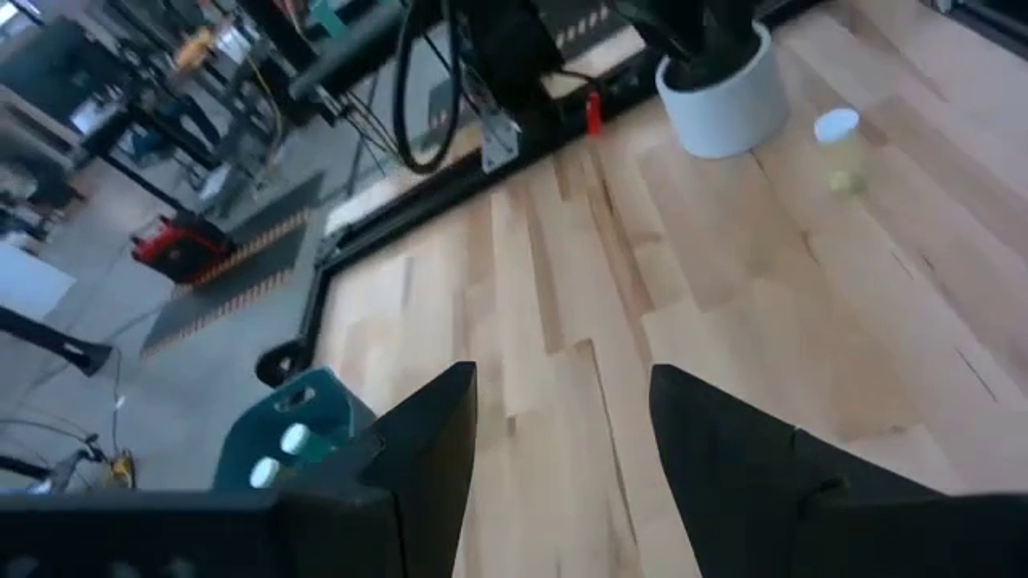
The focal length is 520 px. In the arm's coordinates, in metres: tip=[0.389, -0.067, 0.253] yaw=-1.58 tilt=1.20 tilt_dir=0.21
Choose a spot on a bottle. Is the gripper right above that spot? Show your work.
Bottle: at (305, 443)
Where the gripper would land: below the image
Gap right in the image ~ -0.338 m
Gap up in the image ~ 0.171 m
Image right, in the arm's axes = (cos(yaw), sin(yaw)) = (cos(-1.58), sin(-1.58)) = (-0.009, -1.000)
Image up, in the arm's axes = (-sin(yaw), cos(yaw)) = (1.000, -0.009)
Move = gap right * image right + gap up * image up = -0.338 * (-0.009, -1.000) + 0.171 * (1.000, -0.009) = (0.174, 0.336) m
New position = tip + move = (0.389, -0.067) + (0.174, 0.336) = (0.563, 0.269) m
Distance to move = sqrt(0.174**2 + 0.336**2) = 0.378 m
Lined up (within 0.02 m)? 0.378 >= 0.02, so no
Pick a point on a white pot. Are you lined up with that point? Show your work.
White pot: at (726, 114)
Where the gripper would land: below the image
Gap right in the image ~ 0.088 m
Gap up in the image ~ 0.341 m
Image right, in the arm's axes = (cos(yaw), sin(yaw)) = (cos(-1.58), sin(-1.58)) = (-0.009, -1.000)
Image up, in the arm's axes = (-sin(yaw), cos(yaw)) = (1.000, -0.009)
Move = gap right * image right + gap up * image up = 0.088 * (-0.009, -1.000) + 0.341 * (1.000, -0.009) = (0.340, -0.091) m
New position = tip + move = (0.389, -0.067) + (0.340, -0.091) = (0.729, -0.158) m
Distance to move = sqrt(0.340**2 + (-0.091)**2) = 0.352 m
Lined up (within 0.02 m)? 0.352 >= 0.02, so no
